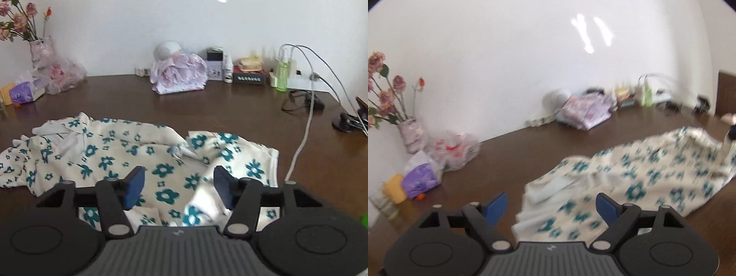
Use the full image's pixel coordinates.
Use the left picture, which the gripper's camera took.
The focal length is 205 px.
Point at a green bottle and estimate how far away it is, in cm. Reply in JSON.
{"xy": [282, 74], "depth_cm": 53.9}
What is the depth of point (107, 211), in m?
0.07
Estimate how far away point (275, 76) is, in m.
0.58
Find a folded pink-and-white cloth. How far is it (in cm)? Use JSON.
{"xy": [178, 74], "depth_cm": 57.0}
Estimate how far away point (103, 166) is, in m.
0.31
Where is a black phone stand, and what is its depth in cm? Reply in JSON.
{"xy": [354, 118], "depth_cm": 34.1}
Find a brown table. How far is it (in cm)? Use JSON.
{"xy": [207, 111], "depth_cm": 46.7}
